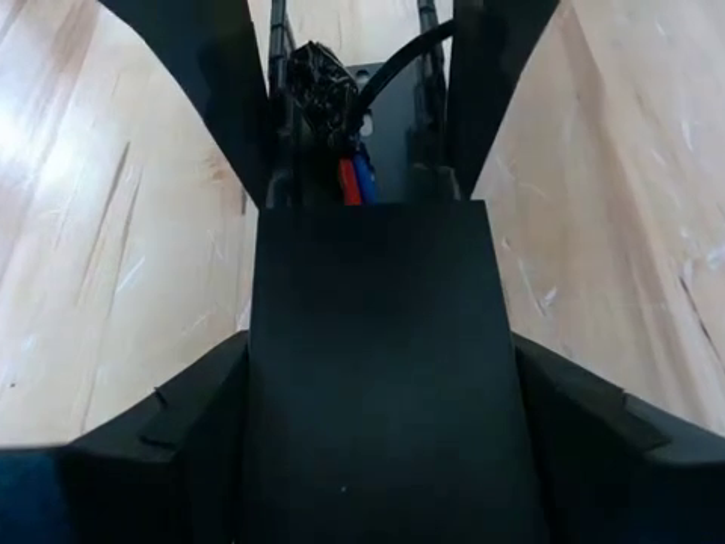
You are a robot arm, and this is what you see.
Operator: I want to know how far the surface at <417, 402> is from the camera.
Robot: 8.4 cm.
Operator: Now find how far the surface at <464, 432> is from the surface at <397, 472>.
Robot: 1.3 cm.
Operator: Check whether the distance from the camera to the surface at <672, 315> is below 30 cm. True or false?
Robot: True.
